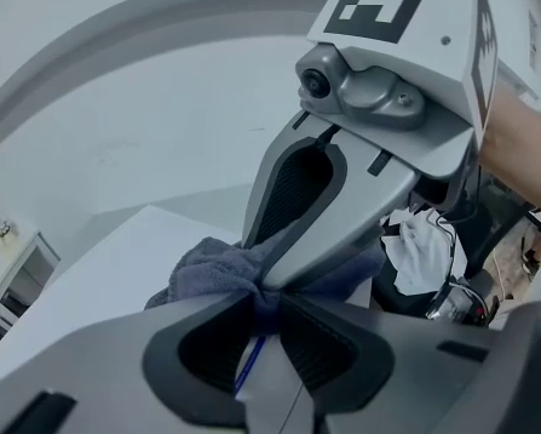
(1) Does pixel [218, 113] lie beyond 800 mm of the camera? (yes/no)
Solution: No
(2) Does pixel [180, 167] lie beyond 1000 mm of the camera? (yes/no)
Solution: No
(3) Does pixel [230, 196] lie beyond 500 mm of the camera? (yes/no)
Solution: Yes
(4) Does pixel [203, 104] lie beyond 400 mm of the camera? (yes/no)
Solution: Yes
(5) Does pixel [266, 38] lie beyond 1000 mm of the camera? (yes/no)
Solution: No
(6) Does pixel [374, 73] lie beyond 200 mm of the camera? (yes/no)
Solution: No
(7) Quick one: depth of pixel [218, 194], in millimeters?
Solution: 744 mm
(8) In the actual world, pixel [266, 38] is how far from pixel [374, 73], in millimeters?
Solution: 674 mm
